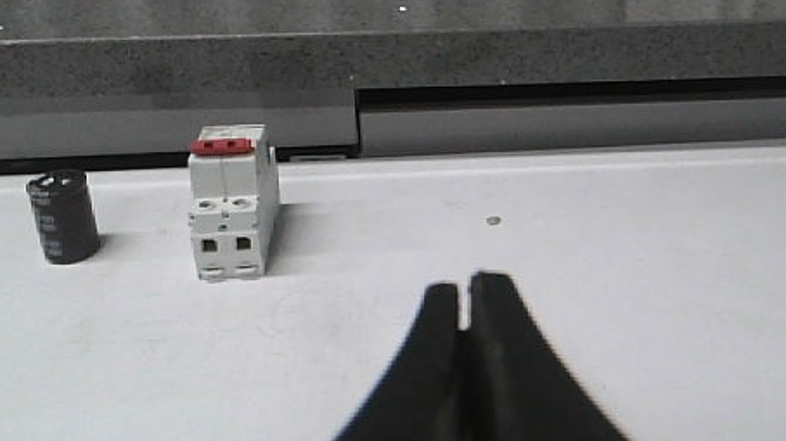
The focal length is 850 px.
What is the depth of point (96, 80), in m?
0.549
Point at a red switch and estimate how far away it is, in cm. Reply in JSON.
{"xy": [234, 203], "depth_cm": 45.6}
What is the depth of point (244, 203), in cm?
45.6
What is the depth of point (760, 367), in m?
0.397
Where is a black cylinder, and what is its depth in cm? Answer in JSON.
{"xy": [63, 215], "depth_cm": 47.0}
